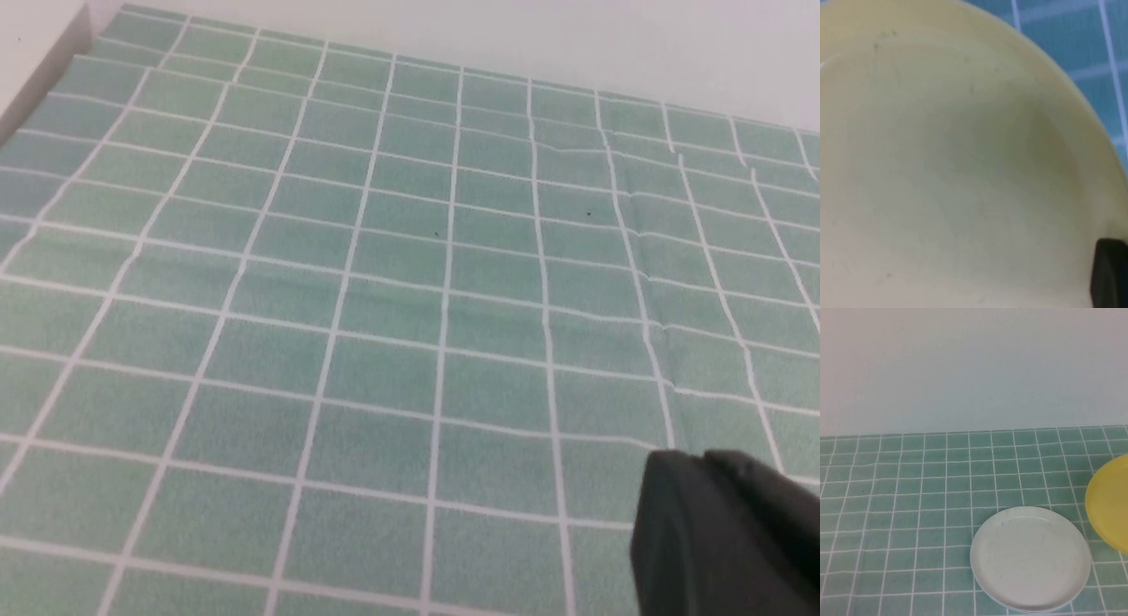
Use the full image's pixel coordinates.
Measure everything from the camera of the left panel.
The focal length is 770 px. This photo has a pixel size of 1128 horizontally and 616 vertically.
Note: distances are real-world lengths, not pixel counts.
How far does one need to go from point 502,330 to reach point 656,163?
0.220 metres

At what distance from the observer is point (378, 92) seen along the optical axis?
0.540 metres

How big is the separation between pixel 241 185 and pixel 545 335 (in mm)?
192

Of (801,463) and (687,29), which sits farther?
(687,29)

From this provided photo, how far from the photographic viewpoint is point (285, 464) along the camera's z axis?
0.983ft

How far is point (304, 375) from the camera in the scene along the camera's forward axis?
1.104 ft

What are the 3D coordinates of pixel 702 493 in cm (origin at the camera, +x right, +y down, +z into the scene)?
(3.7, 2.2, 9.7)

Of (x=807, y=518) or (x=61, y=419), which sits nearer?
(x=807, y=518)

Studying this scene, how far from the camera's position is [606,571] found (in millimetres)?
281

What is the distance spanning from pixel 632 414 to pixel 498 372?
0.200 ft

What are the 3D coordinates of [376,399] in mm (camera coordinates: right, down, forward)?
(-11, 35, 330)

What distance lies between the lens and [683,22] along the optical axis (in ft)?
1.834

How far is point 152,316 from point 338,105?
232 millimetres

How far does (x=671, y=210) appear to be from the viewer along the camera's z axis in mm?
482

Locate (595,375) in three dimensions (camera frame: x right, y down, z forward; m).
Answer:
(0.089, 0.026, 0.359)

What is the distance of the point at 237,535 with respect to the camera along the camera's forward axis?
275 millimetres

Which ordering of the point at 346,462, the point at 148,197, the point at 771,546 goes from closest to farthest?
the point at 771,546
the point at 346,462
the point at 148,197

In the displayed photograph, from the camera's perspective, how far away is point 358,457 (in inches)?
12.06

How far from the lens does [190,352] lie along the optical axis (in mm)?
339

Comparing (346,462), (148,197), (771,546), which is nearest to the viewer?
(771,546)

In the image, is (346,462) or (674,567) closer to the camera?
(674,567)

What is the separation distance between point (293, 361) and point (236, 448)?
0.173 ft

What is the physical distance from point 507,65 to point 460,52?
3.7cm
